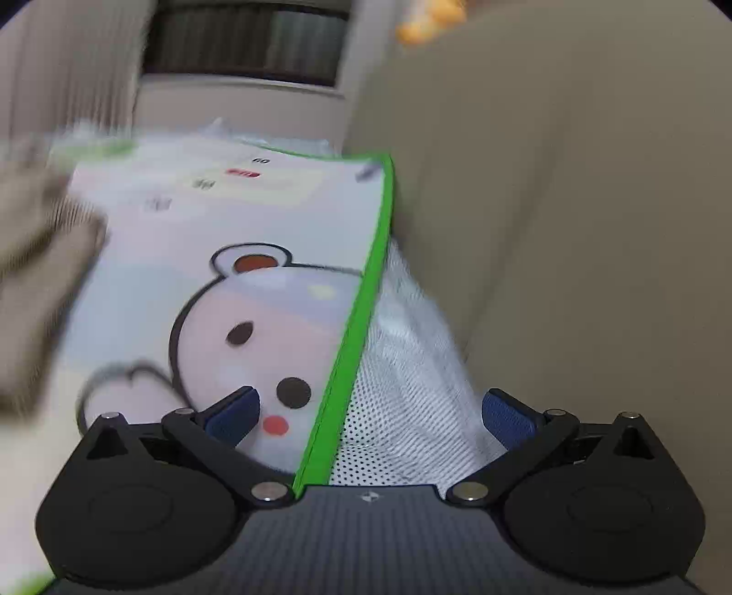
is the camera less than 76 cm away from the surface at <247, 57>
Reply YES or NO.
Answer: NO.
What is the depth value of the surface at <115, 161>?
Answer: 49.6 cm.
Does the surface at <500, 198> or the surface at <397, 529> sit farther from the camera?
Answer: The surface at <500, 198>.
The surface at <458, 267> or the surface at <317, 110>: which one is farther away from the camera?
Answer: The surface at <317, 110>.
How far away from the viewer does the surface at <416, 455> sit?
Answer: 15.7 cm.
